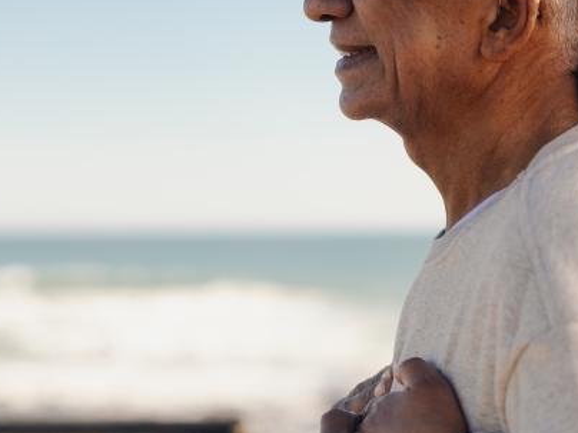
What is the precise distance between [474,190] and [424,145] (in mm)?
100

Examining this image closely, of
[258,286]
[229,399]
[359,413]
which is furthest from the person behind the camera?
[258,286]

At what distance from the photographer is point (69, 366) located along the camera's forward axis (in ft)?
61.8

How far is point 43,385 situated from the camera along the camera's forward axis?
57.3 feet

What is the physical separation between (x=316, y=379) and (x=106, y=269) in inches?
769

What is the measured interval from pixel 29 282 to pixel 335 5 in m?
30.2

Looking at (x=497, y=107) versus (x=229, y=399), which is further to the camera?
(x=229, y=399)

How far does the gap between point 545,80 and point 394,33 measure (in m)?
0.20

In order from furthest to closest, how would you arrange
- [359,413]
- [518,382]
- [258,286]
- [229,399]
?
[258,286], [229,399], [359,413], [518,382]

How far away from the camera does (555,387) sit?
1.12 m

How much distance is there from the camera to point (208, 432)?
3.46 meters

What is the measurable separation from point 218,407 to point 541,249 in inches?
567

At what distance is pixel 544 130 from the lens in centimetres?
157

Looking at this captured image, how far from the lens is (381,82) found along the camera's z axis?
167 cm

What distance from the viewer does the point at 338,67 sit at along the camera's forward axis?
1751 millimetres

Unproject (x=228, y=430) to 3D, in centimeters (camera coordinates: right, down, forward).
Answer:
(-15, 55, 348)

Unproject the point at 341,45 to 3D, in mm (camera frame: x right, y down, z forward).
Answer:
(69, -224, 1743)

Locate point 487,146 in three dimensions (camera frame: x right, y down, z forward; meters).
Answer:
(0.24, -0.09, 1.62)

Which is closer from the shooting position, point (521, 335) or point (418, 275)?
point (521, 335)

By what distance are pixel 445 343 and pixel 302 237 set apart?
50733 millimetres

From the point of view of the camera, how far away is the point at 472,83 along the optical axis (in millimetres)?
1605

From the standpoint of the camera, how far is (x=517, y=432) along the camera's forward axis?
3.85ft

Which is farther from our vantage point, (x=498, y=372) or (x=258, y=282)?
(x=258, y=282)
